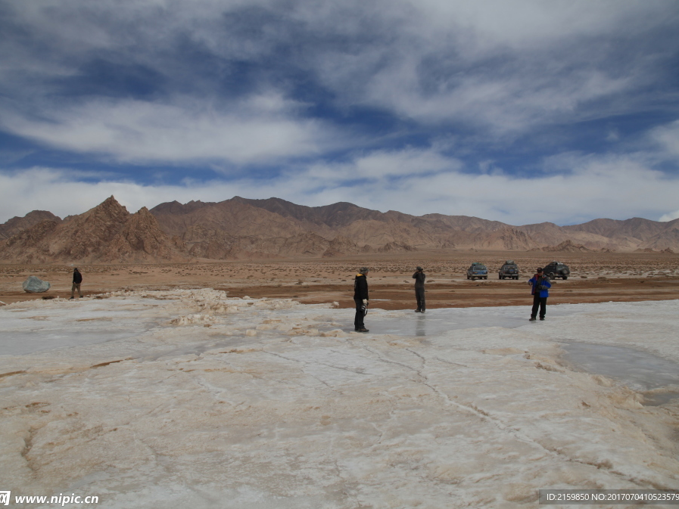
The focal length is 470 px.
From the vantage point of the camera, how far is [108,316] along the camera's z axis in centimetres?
1391

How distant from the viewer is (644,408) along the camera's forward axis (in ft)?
17.5

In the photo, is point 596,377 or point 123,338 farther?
point 123,338

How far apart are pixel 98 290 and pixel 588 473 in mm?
29925

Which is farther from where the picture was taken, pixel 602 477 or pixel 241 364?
pixel 241 364

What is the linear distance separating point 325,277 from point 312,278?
61.2 inches

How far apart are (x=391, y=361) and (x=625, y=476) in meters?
4.25

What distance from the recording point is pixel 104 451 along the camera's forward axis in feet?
13.4

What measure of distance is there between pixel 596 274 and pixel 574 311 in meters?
35.2

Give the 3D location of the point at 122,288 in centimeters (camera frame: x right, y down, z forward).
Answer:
(-1425, 226, 3007)

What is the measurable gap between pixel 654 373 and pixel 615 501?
4520 mm

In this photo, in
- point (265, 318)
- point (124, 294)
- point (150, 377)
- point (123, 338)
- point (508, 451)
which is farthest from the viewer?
point (124, 294)

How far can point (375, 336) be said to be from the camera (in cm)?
1018

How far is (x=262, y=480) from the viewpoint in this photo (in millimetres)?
3636

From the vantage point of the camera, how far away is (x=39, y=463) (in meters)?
3.82

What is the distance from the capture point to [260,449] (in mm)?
4197

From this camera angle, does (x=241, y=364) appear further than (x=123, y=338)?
No

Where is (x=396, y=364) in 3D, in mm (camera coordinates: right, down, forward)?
(896, 1746, 7406)

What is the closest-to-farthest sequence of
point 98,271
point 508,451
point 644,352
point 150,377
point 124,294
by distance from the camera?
point 508,451
point 150,377
point 644,352
point 124,294
point 98,271

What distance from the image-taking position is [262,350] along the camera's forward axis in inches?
338

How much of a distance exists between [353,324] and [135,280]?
31280mm

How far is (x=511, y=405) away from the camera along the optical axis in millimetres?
5219

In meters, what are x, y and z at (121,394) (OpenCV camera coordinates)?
(-2.64, 1.70, 5.56)
